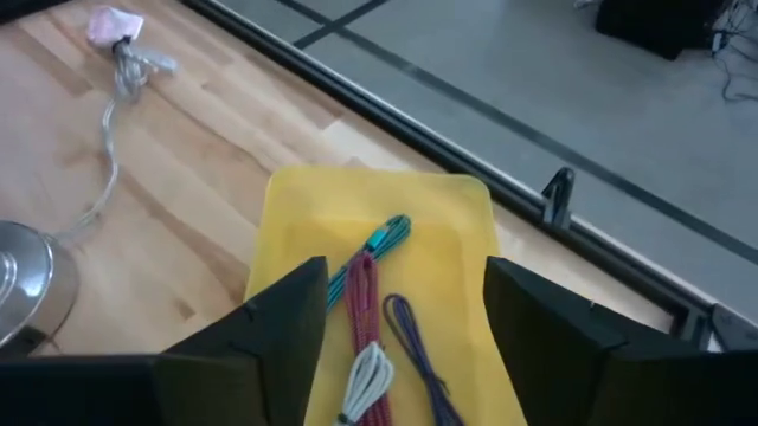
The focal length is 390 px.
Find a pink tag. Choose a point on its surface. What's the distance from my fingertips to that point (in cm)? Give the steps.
Where the fingertips would meet: pixel (413, 277), depth ≈ 10.9 cm
Pink tag: pixel (114, 24), depth ≈ 47.1 cm
Forward = object depth − fingertip depth = 47.1 − 10.9 = 36.2 cm
Right of the fingertips ≈ -33.3 cm
Down from the fingertips ≈ -25.0 cm
Total distance = √(forward² + right² + down²) = √(36.2² + (-33.3)² + (-25.0)²) = 55.2 cm
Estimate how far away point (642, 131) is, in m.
1.858
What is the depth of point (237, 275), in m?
0.342
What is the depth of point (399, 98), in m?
1.866
